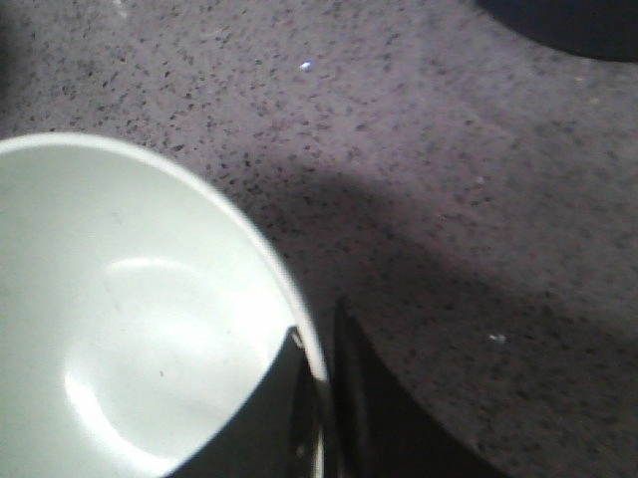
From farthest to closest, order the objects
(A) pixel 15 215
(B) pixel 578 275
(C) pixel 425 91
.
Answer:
(C) pixel 425 91, (B) pixel 578 275, (A) pixel 15 215

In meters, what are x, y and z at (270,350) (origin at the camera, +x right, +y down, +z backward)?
(-0.016, 0.036, -0.146)

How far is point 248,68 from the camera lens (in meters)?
0.216

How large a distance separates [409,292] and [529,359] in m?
0.047

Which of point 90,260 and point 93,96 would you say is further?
point 93,96

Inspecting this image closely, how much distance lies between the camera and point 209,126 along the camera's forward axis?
216 millimetres

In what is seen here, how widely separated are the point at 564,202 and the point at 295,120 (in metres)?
0.109

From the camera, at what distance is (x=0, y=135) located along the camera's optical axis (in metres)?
0.240

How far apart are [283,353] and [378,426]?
3.0cm

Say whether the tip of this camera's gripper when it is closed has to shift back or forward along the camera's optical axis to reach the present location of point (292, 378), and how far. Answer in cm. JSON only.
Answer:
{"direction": "back", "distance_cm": 3.0}

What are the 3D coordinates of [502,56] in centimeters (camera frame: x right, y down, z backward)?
(7.0, -6.7, -19.1)

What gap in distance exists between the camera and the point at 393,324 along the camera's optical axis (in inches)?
7.28

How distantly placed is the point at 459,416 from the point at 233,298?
9.2cm

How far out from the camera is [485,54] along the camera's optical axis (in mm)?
193

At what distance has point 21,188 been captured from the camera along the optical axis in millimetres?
134

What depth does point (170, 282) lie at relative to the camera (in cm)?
15.6

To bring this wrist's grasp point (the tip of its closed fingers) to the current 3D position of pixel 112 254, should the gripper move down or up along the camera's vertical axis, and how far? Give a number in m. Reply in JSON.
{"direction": "up", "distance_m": 0.024}

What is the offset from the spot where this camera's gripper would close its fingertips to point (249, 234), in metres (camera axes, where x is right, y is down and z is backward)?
(-0.018, -0.030, 0.003)

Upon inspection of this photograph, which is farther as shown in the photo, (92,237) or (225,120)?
(225,120)

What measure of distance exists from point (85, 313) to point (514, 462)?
0.499ft

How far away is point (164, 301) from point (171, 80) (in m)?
0.115

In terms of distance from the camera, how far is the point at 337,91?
0.672 feet

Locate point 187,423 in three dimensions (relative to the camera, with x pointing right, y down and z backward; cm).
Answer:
(-4.2, 6.1, -15.5)

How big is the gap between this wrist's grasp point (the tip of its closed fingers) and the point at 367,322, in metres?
0.072

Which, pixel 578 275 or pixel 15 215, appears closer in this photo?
pixel 15 215

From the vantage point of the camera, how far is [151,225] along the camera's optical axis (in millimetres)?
147

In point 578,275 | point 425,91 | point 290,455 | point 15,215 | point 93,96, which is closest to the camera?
point 290,455
